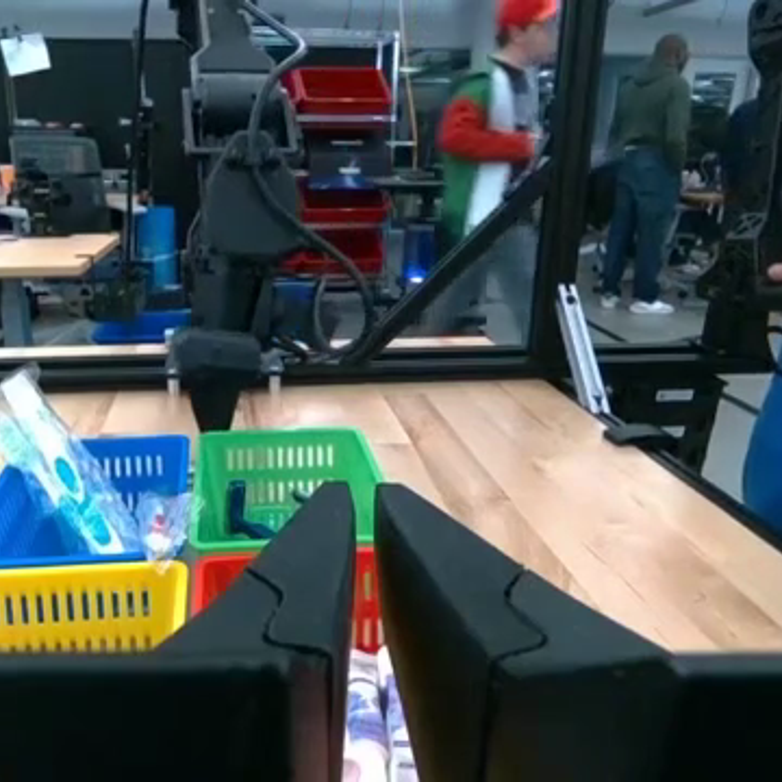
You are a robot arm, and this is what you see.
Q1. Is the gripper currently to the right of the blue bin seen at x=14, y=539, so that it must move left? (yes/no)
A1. Yes.

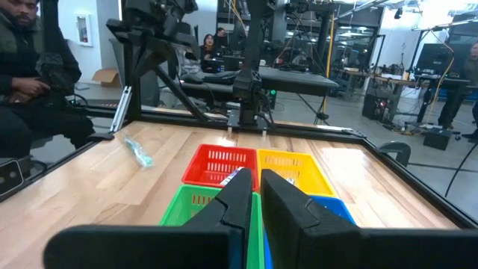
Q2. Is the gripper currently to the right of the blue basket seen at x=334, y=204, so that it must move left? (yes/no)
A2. No.

